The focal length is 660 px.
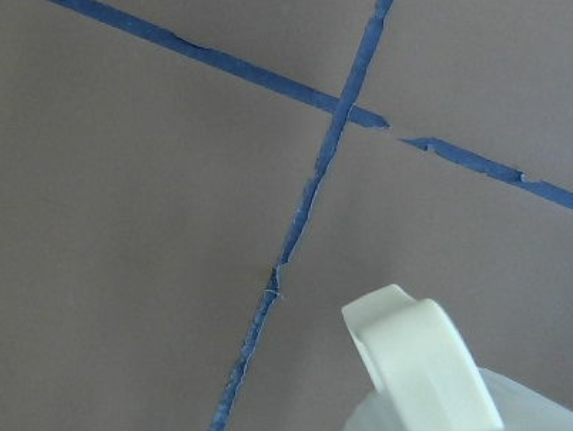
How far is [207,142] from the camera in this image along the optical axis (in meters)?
0.40

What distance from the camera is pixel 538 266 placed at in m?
0.43

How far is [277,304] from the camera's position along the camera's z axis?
0.42 m

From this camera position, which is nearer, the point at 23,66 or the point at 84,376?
the point at 23,66

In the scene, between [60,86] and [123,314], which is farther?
[123,314]

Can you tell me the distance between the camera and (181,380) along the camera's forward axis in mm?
422

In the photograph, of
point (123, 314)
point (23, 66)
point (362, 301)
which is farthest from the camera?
point (123, 314)

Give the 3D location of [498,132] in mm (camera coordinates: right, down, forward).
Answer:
(134, -53, 417)

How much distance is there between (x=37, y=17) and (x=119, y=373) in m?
0.22

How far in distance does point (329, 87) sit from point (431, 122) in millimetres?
67

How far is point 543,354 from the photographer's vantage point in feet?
1.46

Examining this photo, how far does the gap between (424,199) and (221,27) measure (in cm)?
16.2

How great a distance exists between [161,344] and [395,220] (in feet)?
0.55

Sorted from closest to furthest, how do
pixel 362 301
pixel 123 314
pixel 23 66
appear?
pixel 362 301 < pixel 23 66 < pixel 123 314

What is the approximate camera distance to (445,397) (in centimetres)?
14.7

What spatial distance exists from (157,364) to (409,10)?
0.27 meters

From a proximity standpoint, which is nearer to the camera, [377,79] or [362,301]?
[362,301]

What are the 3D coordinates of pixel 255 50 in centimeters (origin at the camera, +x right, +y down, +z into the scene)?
(-1.8, -9.7, 39.3)

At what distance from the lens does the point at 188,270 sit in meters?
0.41

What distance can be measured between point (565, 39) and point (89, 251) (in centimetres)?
32.2

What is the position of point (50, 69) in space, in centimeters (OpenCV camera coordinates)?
(-13.5, -8.4, 38.3)

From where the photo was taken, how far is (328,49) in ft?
1.30

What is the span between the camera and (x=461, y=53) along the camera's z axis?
0.41 meters
